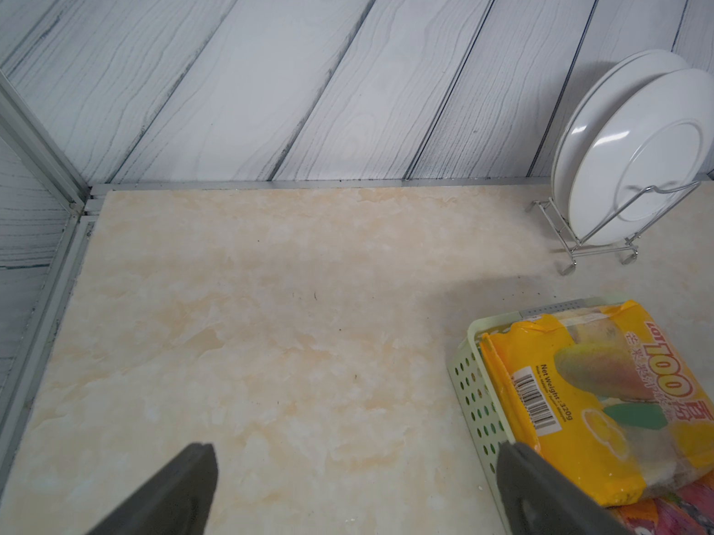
Measured left/right from the fingertips, the yellow bag seen at (600, 393) sits 8.0 in to the right.
The basket seen at (469, 376) lies ahead of the gripper tips, along the gripper axis, by 6.8 in.
The fingertips would draw even with the yellow bag seen at (600, 393) after a forward move of 4.6 in.
